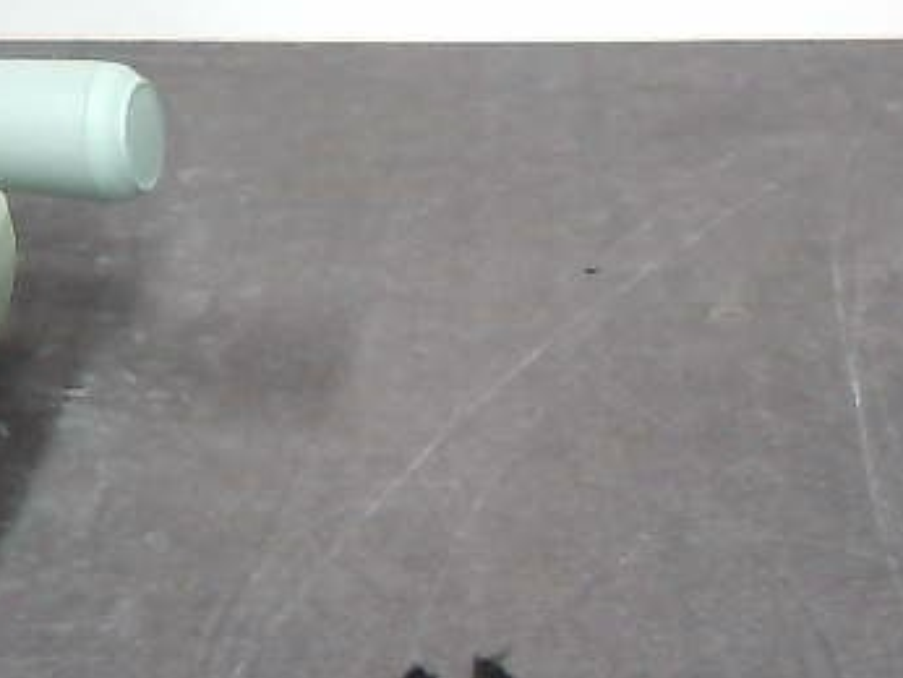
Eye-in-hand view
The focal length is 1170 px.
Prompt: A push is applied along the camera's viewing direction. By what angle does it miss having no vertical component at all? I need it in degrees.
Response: 31°.

